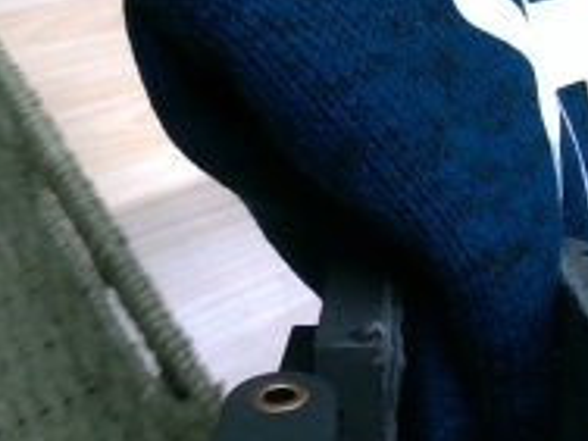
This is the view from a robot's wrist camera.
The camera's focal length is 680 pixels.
distance from camera to the point at (92,164)? Tell me briefly.
348mm.

Please tell me the depth of the point at (527,273) as seen from the camera. Tell me briefly.
85mm or so.

please estimate depth for the point at (242,276)
Answer in a sentence.
I'd estimate 328mm.

Checking: how far is the point at (276,129) from my camera right now? Tell me briefly.
Around 86mm.

The point at (367,301) and the point at (123,192): how much farther off is the second one? Answer in a sentence.
It's 256mm deeper.

Depth of the point at (308,223) from the viewer? Tell me briefly.
Maybe 113mm.

Can you estimate how far the point at (276,129) is from the point at (123,192)? Tell me briefly.
About 267mm, straight-line.

